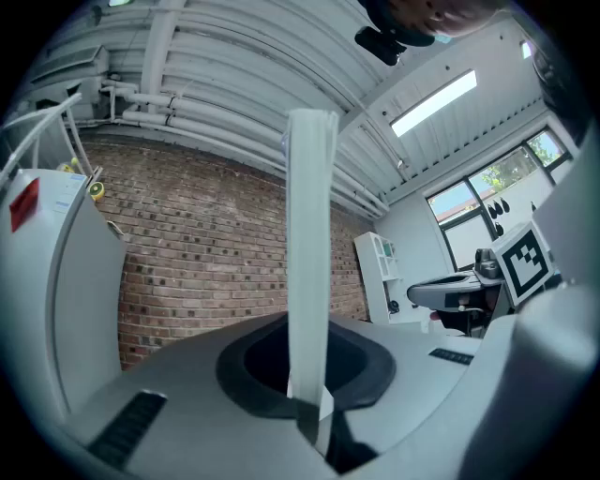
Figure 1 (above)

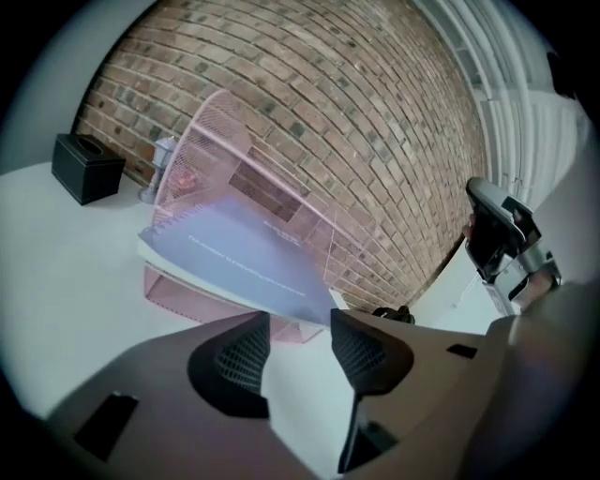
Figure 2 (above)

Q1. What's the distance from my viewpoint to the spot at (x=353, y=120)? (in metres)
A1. 0.36

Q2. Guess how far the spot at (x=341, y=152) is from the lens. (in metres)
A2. 0.40

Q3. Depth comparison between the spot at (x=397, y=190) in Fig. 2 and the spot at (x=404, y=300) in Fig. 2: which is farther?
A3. spot at (x=404, y=300) in Fig. 2

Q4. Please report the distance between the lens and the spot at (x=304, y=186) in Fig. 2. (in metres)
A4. 0.43

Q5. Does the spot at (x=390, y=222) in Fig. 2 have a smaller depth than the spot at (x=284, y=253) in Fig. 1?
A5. Yep

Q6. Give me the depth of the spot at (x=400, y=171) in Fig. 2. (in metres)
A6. 0.47

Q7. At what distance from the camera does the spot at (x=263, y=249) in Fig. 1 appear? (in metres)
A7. 1.13

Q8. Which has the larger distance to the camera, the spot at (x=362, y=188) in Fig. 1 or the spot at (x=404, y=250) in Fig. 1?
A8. spot at (x=404, y=250) in Fig. 1

